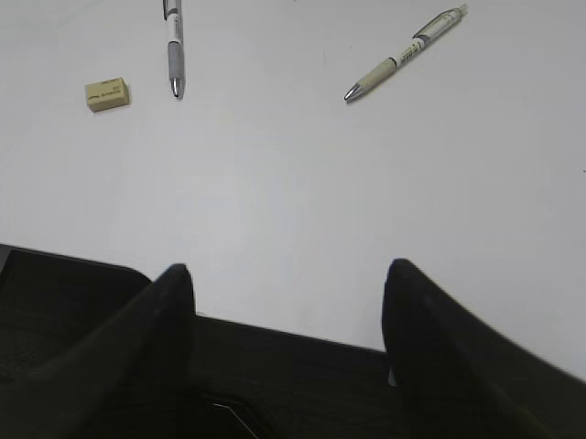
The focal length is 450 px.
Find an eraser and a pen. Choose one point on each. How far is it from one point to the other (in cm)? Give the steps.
Eraser: at (104, 95), depth ≈ 37.9 cm
Pen: at (450, 17), depth ≈ 39.8 cm
Offset across the image ≈ 30.5 cm
Depth offset = 39.8 - 37.9 = 1.9 cm
Straight-line distance = sqrt(offset across the image^2 + depth offset^2) = sqrt(30.5^2 + 1.9^2) = 30.6 cm
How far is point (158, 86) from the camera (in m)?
0.394
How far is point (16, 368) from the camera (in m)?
0.990
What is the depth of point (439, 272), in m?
0.320
